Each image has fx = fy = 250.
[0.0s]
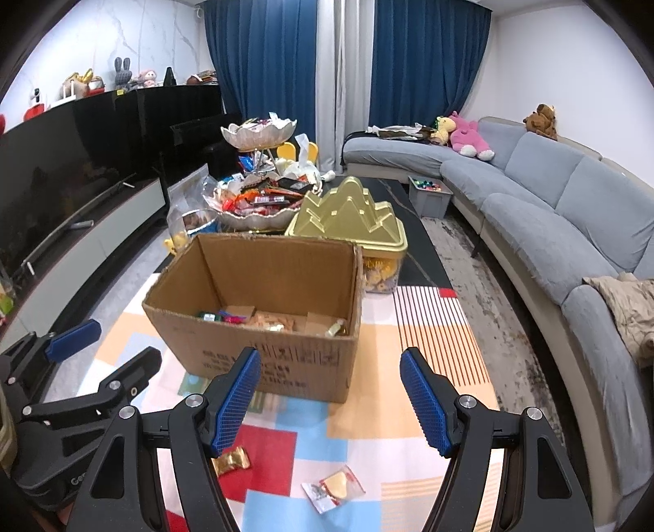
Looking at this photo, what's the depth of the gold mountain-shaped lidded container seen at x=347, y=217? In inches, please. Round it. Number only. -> 15
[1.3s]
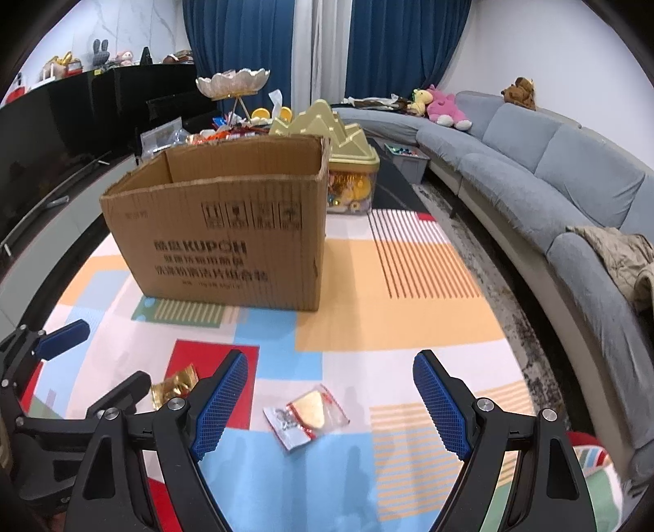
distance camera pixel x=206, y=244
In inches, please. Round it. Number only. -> 8
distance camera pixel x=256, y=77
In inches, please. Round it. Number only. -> 17
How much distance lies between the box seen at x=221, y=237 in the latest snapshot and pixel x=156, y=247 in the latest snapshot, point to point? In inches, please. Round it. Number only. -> 3
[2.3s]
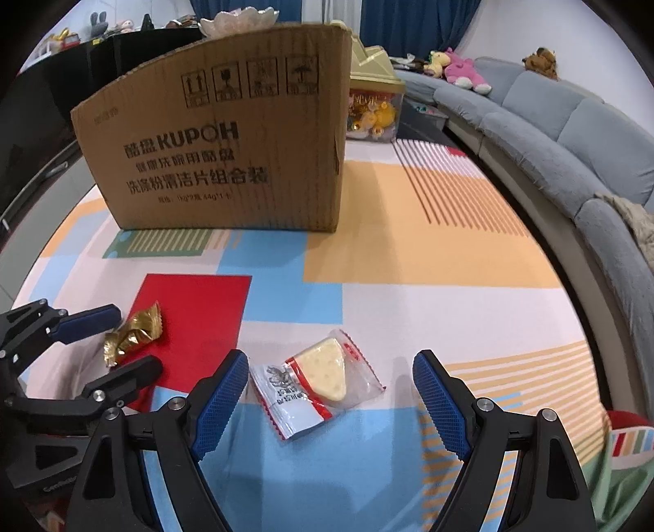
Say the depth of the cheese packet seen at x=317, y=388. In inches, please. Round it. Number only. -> 4
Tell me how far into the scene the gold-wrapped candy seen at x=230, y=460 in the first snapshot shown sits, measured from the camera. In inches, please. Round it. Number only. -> 9
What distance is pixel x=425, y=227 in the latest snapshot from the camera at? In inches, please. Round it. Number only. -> 8
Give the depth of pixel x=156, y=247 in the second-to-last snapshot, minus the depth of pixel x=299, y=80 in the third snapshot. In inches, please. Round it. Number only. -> 4
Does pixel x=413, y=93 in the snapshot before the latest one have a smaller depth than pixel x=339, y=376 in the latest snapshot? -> nope
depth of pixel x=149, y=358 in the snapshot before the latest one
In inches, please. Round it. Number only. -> 8
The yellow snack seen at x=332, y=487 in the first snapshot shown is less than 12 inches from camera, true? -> yep
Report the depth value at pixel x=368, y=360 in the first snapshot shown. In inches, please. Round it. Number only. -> 14
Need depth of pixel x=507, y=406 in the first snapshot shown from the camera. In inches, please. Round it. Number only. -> 24
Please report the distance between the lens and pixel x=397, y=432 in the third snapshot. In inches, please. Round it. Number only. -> 4
